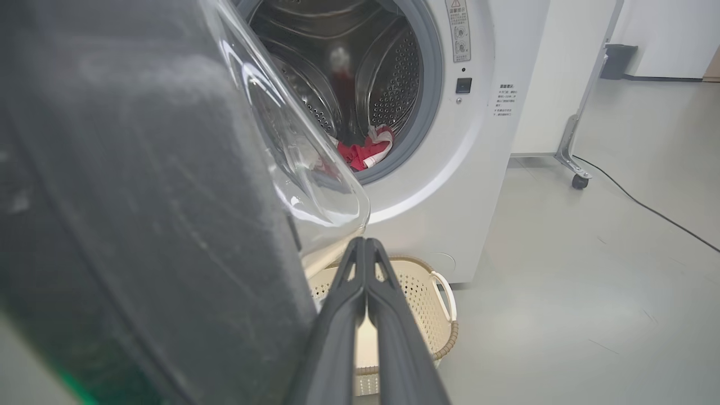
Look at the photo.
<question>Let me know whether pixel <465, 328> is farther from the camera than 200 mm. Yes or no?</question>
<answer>yes</answer>
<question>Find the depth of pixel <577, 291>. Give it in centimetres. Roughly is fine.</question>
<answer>61 cm</answer>
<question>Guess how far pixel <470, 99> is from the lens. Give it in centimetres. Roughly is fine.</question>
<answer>39 cm</answer>
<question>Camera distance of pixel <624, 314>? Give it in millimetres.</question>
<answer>557 mm</answer>
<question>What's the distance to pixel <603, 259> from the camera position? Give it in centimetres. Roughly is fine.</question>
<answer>69 cm</answer>
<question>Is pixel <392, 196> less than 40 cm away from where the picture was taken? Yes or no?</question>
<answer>no</answer>
